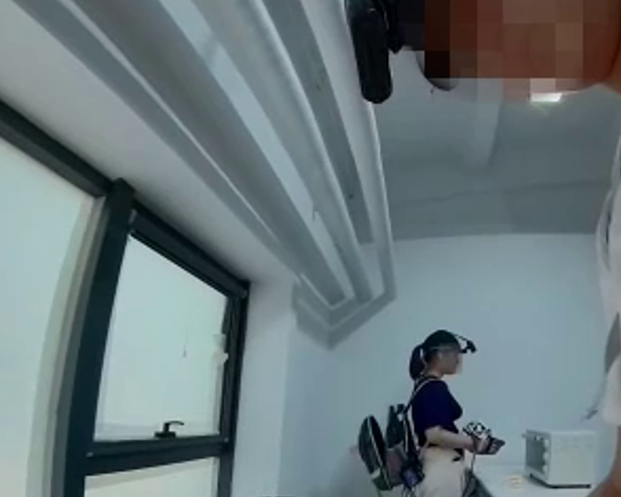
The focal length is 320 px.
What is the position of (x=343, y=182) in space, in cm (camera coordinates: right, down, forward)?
(29.3, -58.9, 297.4)

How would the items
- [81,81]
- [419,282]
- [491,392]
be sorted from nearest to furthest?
1. [81,81]
2. [491,392]
3. [419,282]

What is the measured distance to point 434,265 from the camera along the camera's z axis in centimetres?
254.8

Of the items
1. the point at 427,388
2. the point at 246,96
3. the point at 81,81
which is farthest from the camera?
the point at 427,388

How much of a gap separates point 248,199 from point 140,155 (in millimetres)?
539

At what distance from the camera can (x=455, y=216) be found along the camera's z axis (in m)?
2.719

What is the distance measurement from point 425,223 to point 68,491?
2885 mm

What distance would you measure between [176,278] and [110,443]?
729 mm

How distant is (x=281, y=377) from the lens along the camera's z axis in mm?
1456

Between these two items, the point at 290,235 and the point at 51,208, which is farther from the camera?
the point at 290,235

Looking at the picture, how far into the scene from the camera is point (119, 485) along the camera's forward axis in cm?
76.1

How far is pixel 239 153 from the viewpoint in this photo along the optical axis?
49.17 inches

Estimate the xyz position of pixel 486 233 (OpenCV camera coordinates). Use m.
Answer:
(1.431, -0.172, 2.561)

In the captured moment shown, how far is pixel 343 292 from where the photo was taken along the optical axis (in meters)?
2.485

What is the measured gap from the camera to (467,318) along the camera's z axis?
7.428 ft

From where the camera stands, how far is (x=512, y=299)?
2242mm

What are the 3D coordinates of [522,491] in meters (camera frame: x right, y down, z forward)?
(1.015, 1.003, 1.052)

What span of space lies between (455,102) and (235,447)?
2804mm

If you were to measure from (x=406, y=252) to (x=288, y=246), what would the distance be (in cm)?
128.8

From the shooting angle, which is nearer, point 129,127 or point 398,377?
point 129,127

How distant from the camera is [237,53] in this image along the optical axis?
859 mm

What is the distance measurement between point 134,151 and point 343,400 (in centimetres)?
208.6

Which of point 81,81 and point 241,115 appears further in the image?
point 241,115
